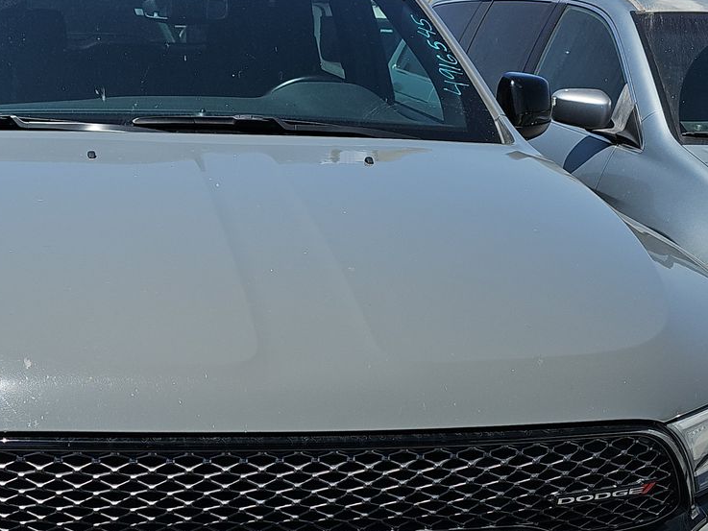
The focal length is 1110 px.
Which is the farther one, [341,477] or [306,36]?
[306,36]

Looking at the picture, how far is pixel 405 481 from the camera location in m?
1.62

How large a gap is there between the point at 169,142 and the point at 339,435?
120 centimetres

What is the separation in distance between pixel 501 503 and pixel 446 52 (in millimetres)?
1970

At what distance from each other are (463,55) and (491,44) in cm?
390

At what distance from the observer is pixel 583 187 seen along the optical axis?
8.88 ft

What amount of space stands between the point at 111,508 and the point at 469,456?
0.53 metres

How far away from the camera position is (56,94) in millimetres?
2832

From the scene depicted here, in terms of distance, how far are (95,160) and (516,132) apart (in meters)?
1.30

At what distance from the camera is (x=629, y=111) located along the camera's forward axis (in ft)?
17.4

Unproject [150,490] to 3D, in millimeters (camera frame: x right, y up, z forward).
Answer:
(-286, -316, 1531)

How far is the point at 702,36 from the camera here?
564cm

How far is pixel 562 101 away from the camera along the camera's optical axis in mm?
4850

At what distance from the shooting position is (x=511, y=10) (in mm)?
7152

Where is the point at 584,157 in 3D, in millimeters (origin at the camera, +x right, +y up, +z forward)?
(1072, 496, 5469)

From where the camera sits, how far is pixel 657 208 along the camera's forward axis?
4729 mm

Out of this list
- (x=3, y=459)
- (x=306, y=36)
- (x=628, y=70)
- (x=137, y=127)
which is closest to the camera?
(x=3, y=459)

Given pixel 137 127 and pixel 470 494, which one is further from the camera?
pixel 137 127

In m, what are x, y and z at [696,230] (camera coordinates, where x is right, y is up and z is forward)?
(1.29, 0.12, 4.44)

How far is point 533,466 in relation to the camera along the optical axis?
1.70 metres

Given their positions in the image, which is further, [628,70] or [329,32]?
[628,70]

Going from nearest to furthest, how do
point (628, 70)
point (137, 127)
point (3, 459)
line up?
1. point (3, 459)
2. point (137, 127)
3. point (628, 70)

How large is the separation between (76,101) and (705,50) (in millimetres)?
3667
